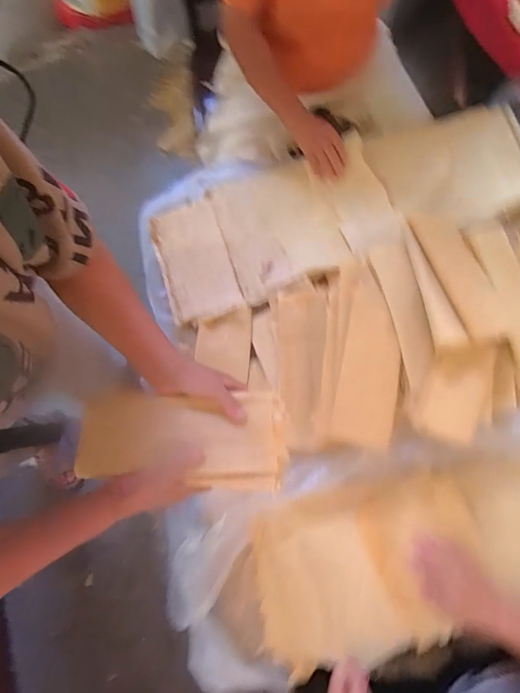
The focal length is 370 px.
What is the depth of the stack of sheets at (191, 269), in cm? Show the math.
Opposite edges: (174, 208), (212, 319)
Actual span ≈ 25.9 cm
Span in pixels = √((212 - 174)² + (319 - 208)²) = 117 px
Depth = focal length × actual span / span in pixels = 370 × 25.9 / 117 = 81.9 cm
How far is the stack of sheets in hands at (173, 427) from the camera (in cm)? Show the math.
Opposite edges: (78, 438), (285, 440)
Actual span ≈ 27.5 cm
Span in pixels = √((285 - 78)² + (440 - 438)²) = 207 px
Depth = focal length × actual span / span in pixels = 370 × 27.5 / 207 = 49.2 cm
